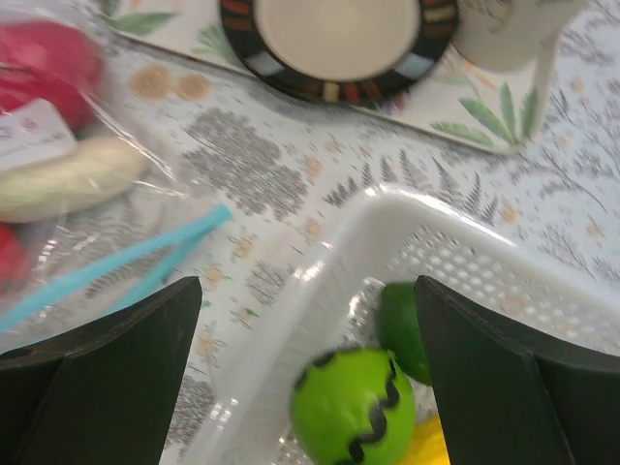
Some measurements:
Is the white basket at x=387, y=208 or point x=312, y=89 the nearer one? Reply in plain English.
The white basket at x=387, y=208 is closer to the camera.
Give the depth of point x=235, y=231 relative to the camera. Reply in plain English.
Somewhere near 332 mm.
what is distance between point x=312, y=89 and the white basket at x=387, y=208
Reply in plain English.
That's roughly 159 mm.
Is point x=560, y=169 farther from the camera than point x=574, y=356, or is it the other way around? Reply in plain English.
Point x=560, y=169 sits farther back.
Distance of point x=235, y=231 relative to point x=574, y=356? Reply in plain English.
About 286 mm.
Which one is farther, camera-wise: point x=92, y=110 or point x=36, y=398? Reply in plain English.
The farther one is point x=92, y=110.
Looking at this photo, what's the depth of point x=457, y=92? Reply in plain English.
The camera is 366 mm from point x=457, y=92.
